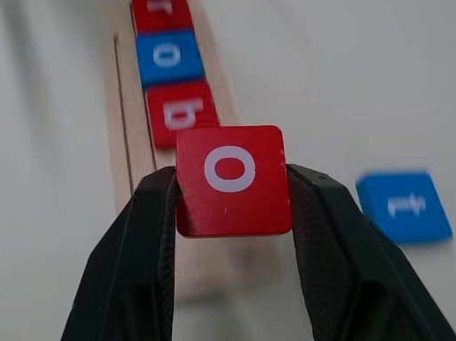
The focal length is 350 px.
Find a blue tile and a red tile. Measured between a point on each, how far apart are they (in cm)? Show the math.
Blue tile: pixel (168, 55), depth ≈ 17.8 cm
Red tile: pixel (179, 107), depth ≈ 16.6 cm
Offset in the image plane ≈ 2.8 cm
Depth offset = 17.8 − 16.6 = 1.2 cm
Distance = √(offset in the image plane² + depth offset²) = √(2.8² + 1.2²) = 3.0 cm
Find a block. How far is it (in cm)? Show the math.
Position in the image: (230, 166)
Opposite edges: (231, 127), (235, 235)
Span in pixels = √((235 − 231)² + (235 − 127)²) = 108 px
True span ≈ 3.0 cm
Distance = focal length × true span / span in pixels = 350 × 3.0 / 108 = 9.7 cm
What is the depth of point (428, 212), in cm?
15.0
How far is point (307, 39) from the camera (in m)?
0.21
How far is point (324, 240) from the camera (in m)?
0.07
